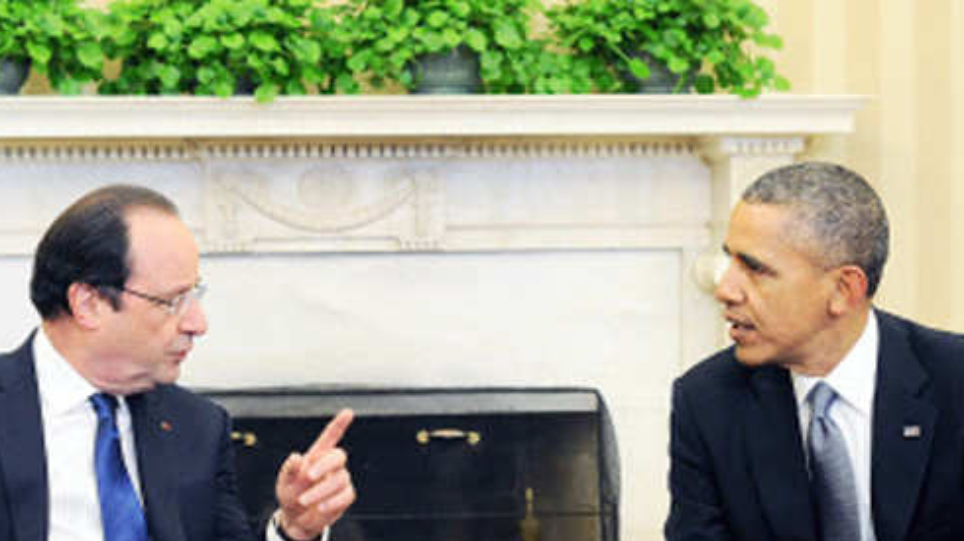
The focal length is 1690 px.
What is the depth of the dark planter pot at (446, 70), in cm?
383.6
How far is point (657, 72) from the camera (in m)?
3.912
